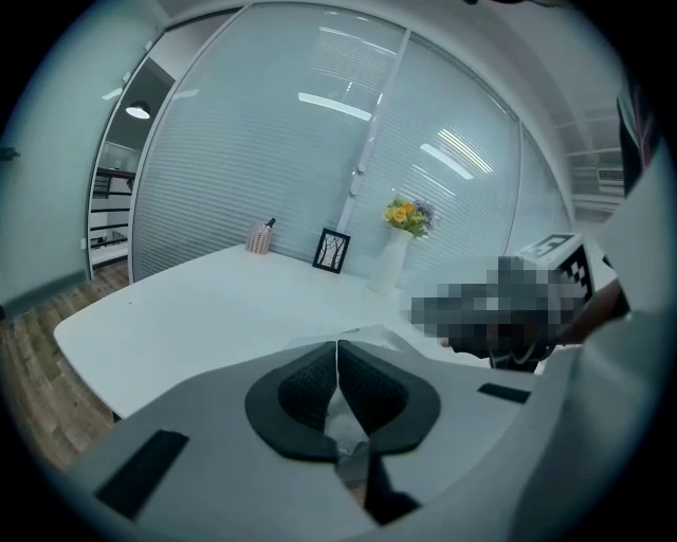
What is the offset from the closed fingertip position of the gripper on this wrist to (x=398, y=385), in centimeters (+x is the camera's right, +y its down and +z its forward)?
(1.8, -0.4, -5.5)

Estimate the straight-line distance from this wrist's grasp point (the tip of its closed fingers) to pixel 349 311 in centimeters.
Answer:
24.4

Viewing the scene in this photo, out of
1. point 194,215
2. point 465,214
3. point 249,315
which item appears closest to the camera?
point 249,315

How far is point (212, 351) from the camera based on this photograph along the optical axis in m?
0.136

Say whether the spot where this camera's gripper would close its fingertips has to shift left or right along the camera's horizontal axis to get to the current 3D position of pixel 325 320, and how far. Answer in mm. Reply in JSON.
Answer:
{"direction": "left", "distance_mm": 28}

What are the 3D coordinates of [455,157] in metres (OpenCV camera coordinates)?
(0.606, -0.562, 0.598)

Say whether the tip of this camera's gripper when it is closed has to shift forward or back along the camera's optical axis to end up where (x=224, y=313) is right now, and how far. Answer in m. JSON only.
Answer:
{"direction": "forward", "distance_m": 0.089}

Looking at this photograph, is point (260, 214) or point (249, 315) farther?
point (260, 214)

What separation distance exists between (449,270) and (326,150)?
82.3 cm

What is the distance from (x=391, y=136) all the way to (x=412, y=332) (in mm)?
761

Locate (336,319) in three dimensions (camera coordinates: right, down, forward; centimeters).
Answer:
(0.2, 10.0, 29.9)

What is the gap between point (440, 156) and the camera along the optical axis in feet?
1.946

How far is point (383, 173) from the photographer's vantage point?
0.595 meters

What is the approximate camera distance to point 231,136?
18.98 inches

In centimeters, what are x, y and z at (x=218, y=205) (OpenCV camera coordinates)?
(-48.9, -25.8, 55.0)

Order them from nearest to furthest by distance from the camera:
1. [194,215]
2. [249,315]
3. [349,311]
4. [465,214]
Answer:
[249,315], [349,311], [194,215], [465,214]

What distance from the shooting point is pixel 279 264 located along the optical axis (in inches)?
19.79

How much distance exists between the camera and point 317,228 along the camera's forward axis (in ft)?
2.053

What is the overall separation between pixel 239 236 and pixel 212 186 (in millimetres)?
254

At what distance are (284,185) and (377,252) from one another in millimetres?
470

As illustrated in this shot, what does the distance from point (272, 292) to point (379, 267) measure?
385 mm

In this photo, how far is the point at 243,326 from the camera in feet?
0.632

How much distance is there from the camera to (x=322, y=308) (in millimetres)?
321

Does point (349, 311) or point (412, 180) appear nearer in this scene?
point (349, 311)

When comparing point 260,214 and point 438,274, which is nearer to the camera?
point 260,214

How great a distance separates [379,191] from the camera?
0.612 meters

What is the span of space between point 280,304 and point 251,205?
49.0 cm
